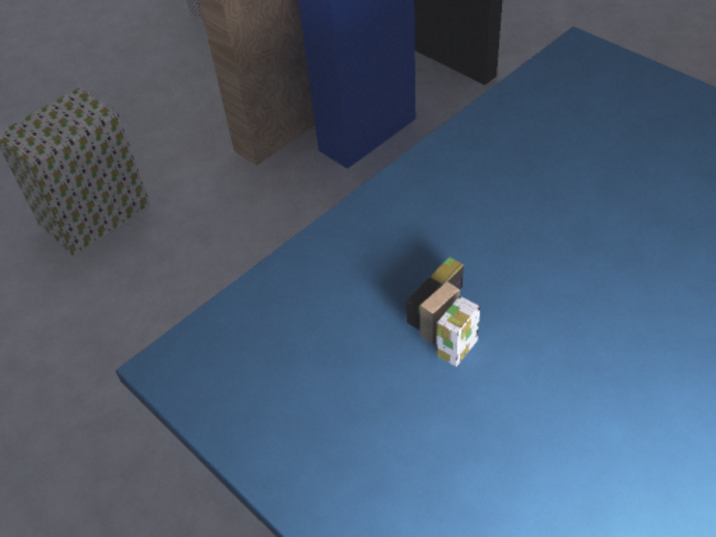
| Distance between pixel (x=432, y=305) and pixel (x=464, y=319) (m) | 0.048 |
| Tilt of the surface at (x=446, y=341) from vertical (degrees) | 0 |
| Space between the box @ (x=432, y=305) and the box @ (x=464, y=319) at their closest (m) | 0.009 |
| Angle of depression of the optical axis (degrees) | 49 |
